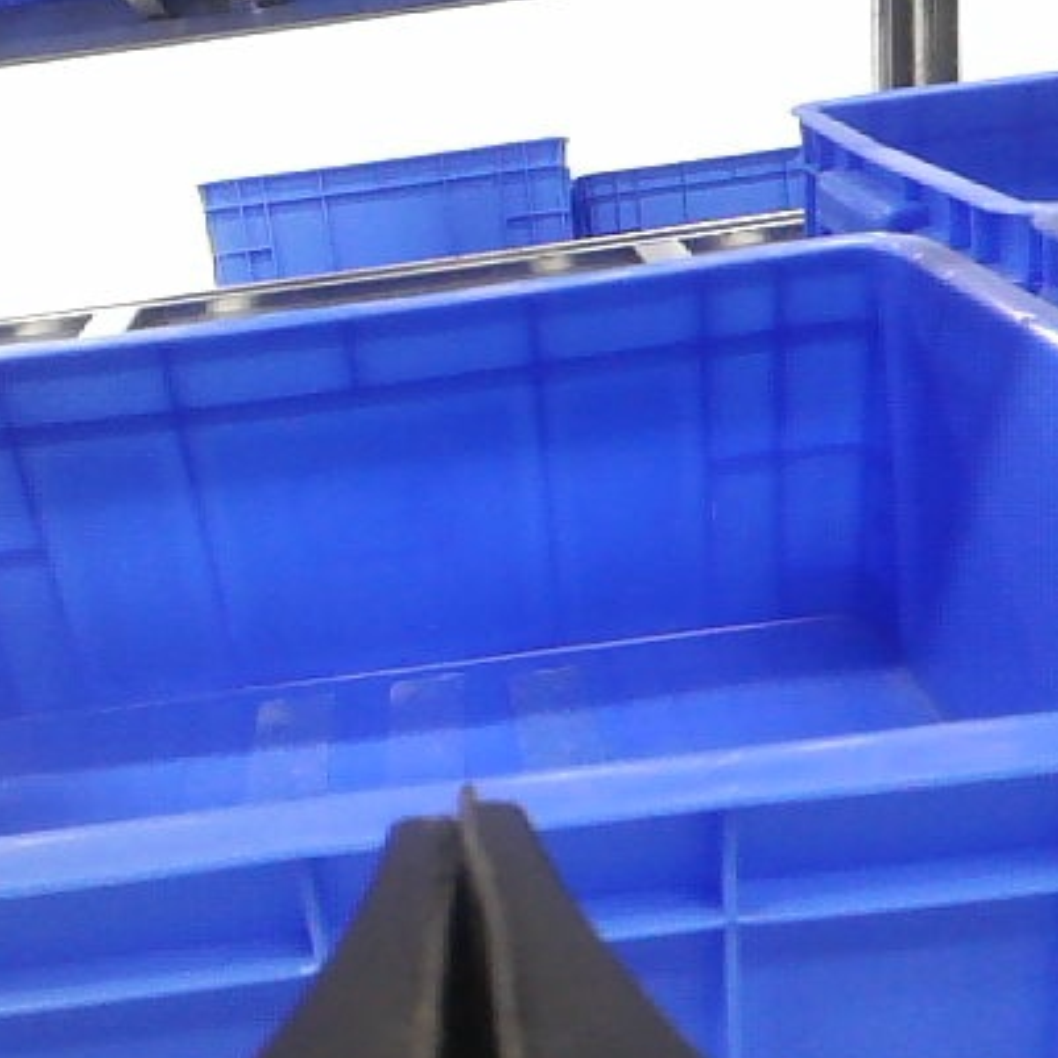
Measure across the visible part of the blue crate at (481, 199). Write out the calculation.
Physical size: about 41.8 cm
Edge pixels: (209, 235), (567, 189)
Apparent size = sqrt((567 - 209)^2 + (235 - 189)^2) = 361 px
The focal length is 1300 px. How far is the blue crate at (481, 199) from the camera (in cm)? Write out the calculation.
Depth = focal length * physical size / apparent size = 1300 * 41.8 / 361 = 150.5 cm
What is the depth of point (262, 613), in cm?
53.6
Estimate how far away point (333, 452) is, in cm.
50.7
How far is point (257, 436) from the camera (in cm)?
50.3
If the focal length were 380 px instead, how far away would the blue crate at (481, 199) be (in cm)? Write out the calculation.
Depth = focal length * physical size / apparent size = 380 * 41.8 / 361 = 44.0 cm
